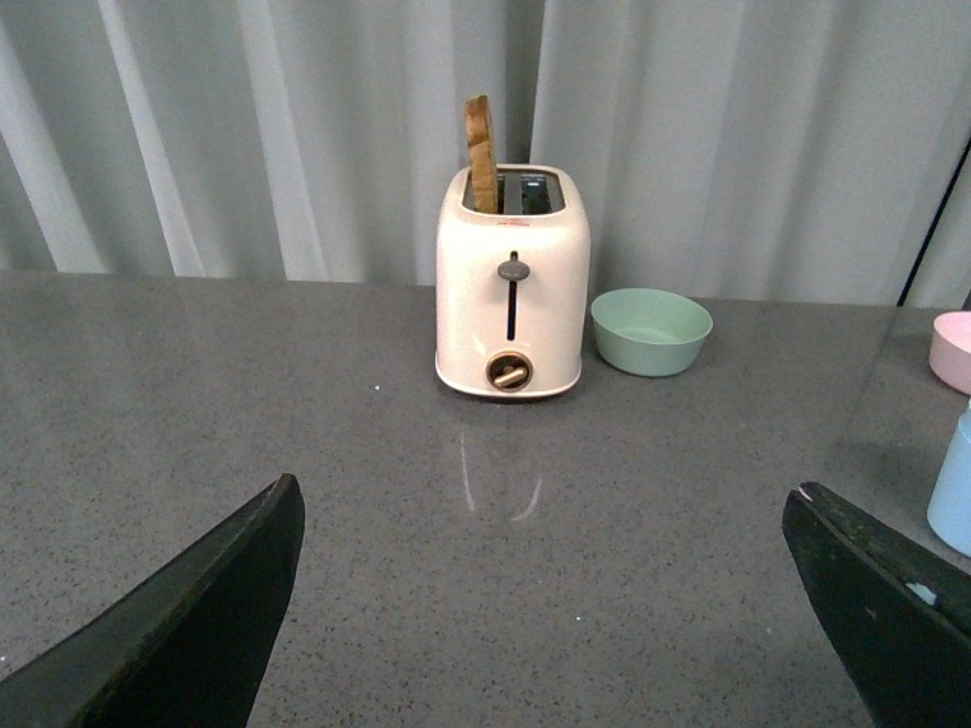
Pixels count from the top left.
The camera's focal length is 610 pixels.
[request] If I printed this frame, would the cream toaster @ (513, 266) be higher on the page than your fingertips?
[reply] Yes.
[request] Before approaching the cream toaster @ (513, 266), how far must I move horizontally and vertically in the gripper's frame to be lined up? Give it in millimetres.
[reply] You'd move 13 millimetres right and 89 millimetres down.
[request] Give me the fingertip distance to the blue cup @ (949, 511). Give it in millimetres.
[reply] The blue cup @ (949, 511) is 443 millimetres away.
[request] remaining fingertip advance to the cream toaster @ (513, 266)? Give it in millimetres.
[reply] Something like 357 millimetres.
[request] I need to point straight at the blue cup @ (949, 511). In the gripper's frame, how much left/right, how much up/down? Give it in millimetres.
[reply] Shift 309 millimetres right and 219 millimetres down.
